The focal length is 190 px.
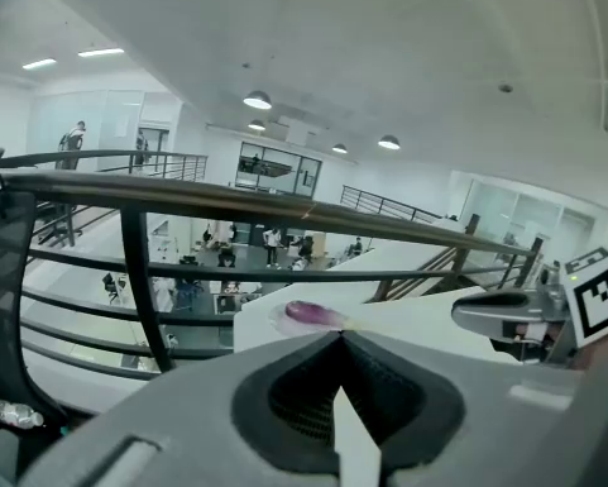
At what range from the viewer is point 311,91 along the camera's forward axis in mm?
4310

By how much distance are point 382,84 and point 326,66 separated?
1.253 meters

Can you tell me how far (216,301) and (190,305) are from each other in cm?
76.8

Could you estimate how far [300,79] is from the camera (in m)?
3.812

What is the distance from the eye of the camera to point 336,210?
21.03 inches

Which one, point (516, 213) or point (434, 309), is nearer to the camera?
point (434, 309)

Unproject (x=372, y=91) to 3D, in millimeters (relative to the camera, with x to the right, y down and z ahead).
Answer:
(1451, -3601, 3583)

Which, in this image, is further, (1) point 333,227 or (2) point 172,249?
(2) point 172,249

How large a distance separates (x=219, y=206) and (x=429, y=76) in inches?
170.33

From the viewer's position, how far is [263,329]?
1.357 feet

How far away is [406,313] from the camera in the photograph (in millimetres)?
552

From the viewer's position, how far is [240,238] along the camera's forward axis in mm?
8788

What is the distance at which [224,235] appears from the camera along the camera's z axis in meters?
8.012

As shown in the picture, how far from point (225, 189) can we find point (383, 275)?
0.628m

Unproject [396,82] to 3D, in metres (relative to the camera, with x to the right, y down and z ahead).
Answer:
(1.767, -3.403, 2.966)

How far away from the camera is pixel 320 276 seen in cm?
63.2
